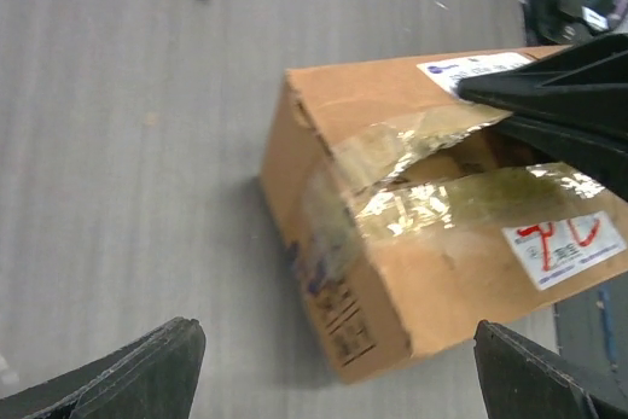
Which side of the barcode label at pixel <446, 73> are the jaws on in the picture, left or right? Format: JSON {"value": "left"}
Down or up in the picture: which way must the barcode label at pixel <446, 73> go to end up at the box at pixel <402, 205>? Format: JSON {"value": "down"}
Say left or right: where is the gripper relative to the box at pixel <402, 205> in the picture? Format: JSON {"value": "left"}
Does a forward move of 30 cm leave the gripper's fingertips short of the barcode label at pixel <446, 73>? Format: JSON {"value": false}
